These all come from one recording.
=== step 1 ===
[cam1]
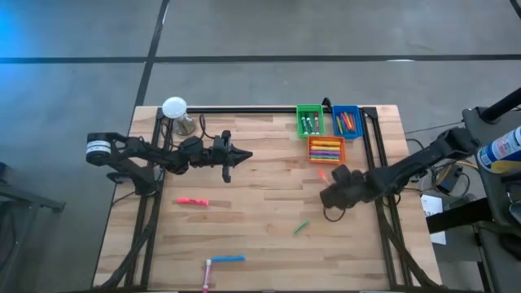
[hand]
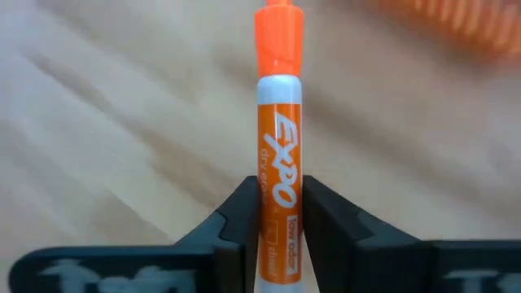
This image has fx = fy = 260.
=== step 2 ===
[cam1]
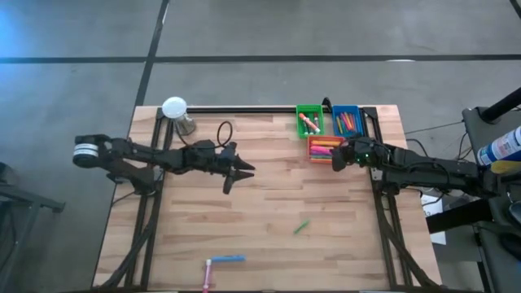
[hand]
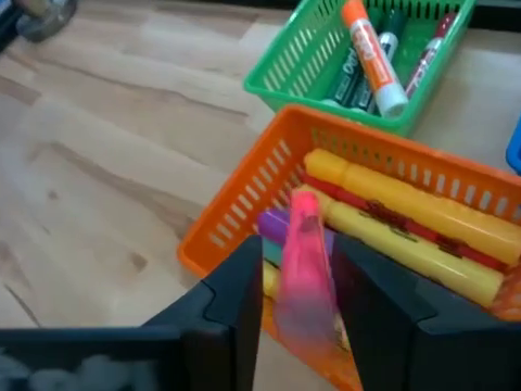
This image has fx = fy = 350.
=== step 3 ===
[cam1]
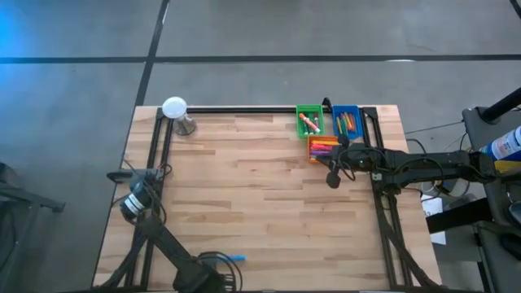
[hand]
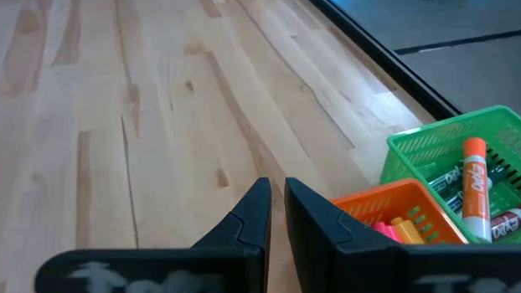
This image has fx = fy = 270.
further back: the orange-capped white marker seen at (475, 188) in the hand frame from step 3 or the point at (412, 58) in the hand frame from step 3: the point at (412, 58) in the hand frame from step 3
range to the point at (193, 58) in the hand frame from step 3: 37.7 cm
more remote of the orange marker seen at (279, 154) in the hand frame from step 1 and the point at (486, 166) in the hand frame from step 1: the point at (486, 166) in the hand frame from step 1
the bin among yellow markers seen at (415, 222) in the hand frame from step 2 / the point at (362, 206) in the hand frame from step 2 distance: 3.0 cm
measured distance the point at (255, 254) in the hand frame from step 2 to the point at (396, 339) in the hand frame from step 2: 3.8 cm
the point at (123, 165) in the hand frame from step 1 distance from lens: 18.5 cm
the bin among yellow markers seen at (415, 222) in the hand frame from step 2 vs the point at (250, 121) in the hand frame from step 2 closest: the bin among yellow markers seen at (415, 222) in the hand frame from step 2
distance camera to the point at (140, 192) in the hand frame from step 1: 18.1 cm
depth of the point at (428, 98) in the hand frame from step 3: 34.7 cm
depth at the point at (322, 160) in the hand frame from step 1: 16.0 cm
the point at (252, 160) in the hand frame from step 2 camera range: 20.4 cm
